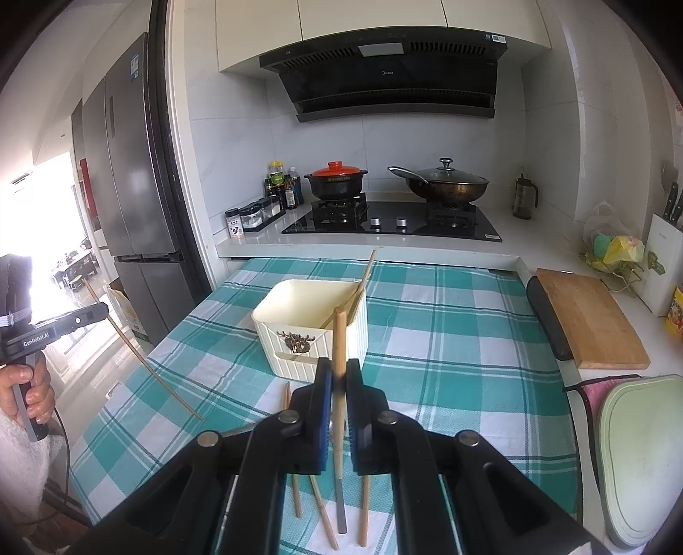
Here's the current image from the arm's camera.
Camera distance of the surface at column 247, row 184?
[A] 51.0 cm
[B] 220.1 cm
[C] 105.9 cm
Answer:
[C]
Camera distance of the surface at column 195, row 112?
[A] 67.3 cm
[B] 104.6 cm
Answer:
[A]
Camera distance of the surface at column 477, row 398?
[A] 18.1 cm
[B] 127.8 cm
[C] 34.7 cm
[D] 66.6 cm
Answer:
[C]
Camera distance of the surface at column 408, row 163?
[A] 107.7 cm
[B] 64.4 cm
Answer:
[A]
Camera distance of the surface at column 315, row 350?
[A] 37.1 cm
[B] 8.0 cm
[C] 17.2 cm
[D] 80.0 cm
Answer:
[A]
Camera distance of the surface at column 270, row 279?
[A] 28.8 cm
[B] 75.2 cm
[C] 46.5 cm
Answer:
[B]
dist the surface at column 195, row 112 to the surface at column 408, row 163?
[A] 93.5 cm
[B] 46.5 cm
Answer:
[A]
